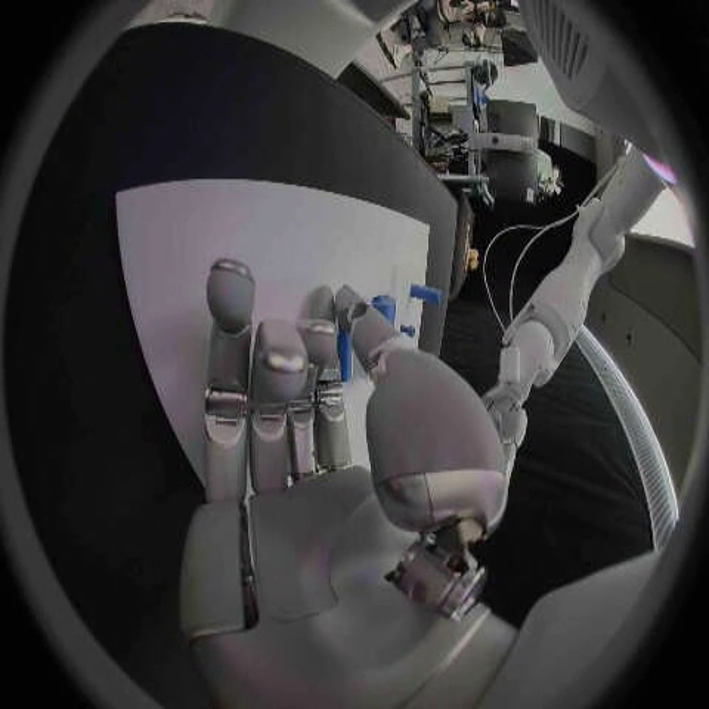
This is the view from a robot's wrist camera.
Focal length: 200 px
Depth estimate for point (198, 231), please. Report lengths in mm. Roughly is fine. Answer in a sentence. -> Measured from the camera, point (198, 231) is 69 mm away.
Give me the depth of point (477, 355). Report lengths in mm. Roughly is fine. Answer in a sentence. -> Looking through the camera, point (477, 355) is about 1661 mm away.
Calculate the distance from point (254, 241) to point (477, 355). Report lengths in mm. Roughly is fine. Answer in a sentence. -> Point (254, 241) and point (477, 355) are 2024 mm apart.
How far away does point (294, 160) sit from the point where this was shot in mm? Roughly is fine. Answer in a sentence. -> The camera is separated from point (294, 160) by 101 mm.
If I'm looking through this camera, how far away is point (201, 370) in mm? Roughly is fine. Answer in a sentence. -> The distance from the camera to point (201, 370) is 84 mm.
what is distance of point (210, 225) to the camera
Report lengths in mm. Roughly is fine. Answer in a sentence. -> The distance between the lens and point (210, 225) is 73 mm.
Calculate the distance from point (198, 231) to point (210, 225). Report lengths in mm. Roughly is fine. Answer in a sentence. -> The Euclidean distance from point (198, 231) to point (210, 225) measures 6 mm.
